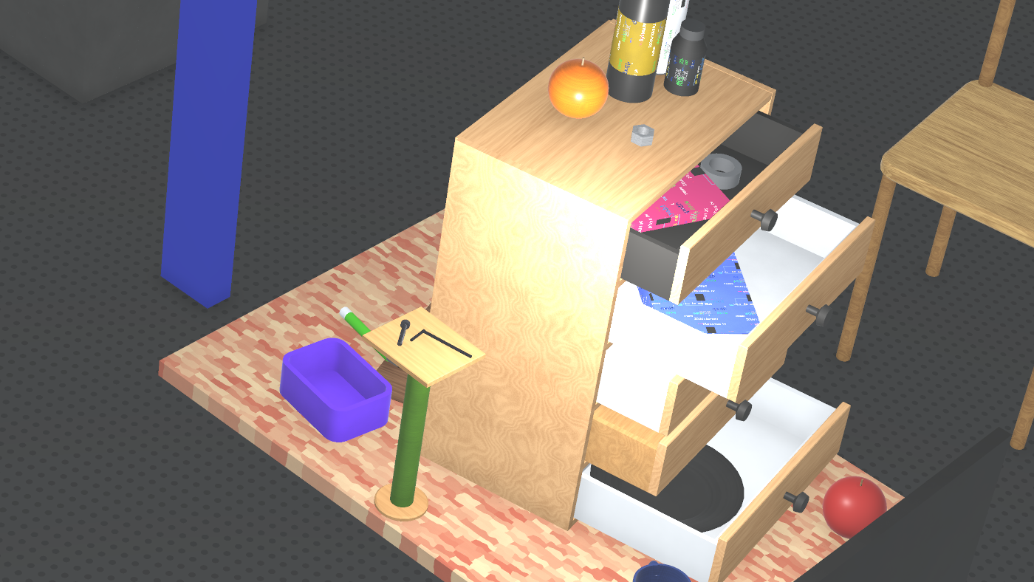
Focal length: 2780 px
Q: What is the distance between the camera and the bolt located at [404, 327]?
A: about 3.34 meters
Q: From this vantage point, how far off is the hex key located at [442, 341]?
A: about 3.34 meters
Q: How far back from the lens is the bin located at [335, 389]?
A: about 3.65 meters
Q: Estimate the camera's range to the nut located at [642, 135].
A: about 3.32 meters
Q: Quick one: depth of the spot at pixel [574, 207]?
A: about 3.24 meters
